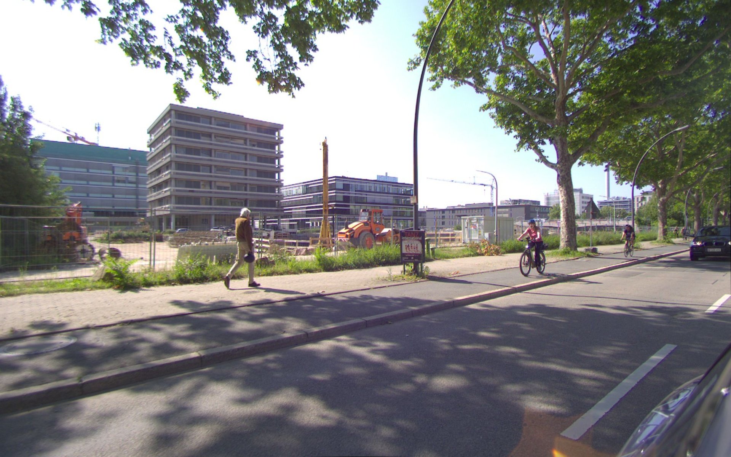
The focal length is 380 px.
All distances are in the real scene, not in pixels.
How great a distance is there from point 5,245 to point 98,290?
529 inches

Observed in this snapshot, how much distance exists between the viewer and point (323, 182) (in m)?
65.9

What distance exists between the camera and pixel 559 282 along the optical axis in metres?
11.3

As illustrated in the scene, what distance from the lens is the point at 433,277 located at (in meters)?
10.8

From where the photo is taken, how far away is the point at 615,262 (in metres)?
16.1

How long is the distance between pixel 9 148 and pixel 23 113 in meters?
3.46

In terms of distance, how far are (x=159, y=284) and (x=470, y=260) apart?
38.3 ft

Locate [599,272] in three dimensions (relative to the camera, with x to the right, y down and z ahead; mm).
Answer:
(8728, 1686, 13813)

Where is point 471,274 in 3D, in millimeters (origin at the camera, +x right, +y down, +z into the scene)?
(3467, 1499, 11778)

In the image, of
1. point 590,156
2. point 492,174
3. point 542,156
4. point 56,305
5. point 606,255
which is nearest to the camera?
point 56,305

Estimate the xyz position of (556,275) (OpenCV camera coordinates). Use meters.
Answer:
(6.06, 1.54, 11.70)

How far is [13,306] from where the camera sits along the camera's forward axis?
6664 millimetres

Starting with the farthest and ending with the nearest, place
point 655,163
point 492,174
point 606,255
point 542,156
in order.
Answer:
point 655,163 → point 492,174 → point 542,156 → point 606,255

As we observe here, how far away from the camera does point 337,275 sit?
11015mm

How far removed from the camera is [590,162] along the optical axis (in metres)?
42.6

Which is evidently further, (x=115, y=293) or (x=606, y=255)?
(x=606, y=255)

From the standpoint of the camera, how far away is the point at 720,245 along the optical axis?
59.0ft

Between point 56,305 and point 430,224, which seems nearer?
point 56,305

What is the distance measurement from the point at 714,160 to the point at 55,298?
54921mm

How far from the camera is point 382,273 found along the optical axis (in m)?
11.7

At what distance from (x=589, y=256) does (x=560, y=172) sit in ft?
14.6

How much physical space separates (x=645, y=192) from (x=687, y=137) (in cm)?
577

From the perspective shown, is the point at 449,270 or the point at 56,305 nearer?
the point at 56,305
